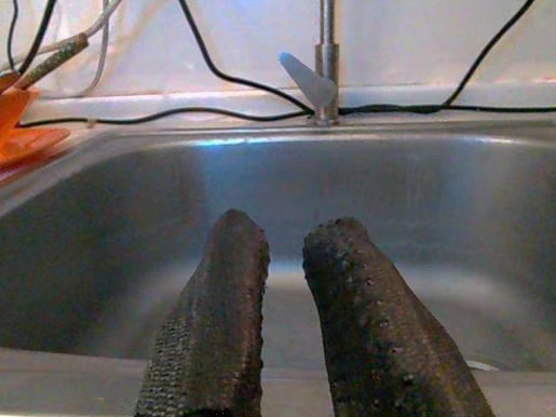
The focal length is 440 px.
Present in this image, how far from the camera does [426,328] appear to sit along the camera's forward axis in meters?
0.067

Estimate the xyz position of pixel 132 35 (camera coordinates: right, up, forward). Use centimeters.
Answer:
(-17.7, 21.0, 51.3)

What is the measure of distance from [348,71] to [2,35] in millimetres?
430

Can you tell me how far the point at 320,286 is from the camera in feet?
0.294

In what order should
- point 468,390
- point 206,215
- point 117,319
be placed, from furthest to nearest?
1. point 206,215
2. point 117,319
3. point 468,390

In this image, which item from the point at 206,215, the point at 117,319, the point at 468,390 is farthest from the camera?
the point at 206,215

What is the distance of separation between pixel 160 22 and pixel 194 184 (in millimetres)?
207

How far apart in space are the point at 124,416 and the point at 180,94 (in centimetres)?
48.0

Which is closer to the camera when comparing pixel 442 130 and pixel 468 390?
pixel 468 390

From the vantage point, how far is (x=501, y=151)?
1.404 feet

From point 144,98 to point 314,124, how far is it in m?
0.226

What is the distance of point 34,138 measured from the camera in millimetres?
406

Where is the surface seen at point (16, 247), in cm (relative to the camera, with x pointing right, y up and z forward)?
(-18.0, -2.7, 28.9)

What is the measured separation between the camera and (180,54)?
524 millimetres

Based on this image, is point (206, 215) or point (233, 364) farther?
point (206, 215)

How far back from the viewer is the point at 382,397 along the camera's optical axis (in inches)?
2.51

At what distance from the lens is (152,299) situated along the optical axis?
0.448m

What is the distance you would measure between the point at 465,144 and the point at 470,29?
0.157m

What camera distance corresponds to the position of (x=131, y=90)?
1.790 ft

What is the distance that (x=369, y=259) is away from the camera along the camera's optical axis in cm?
8.2

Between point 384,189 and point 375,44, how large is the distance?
0.180 meters

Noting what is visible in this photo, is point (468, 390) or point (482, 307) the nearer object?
point (468, 390)

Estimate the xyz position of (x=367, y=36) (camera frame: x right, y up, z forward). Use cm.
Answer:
(10.5, 20.2, 51.0)
